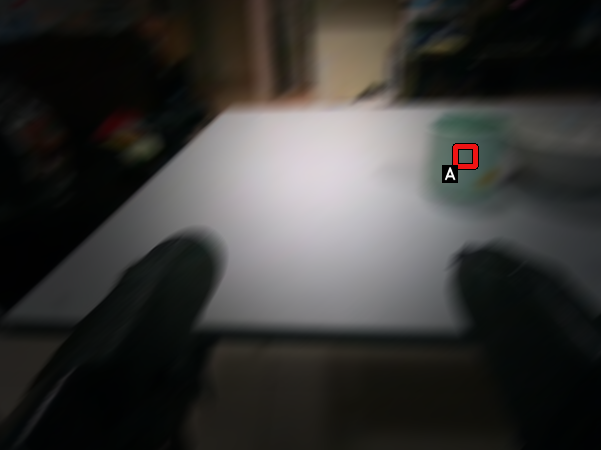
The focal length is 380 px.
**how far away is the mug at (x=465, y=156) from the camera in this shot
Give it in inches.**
15.6

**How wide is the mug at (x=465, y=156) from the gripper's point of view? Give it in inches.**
2.9

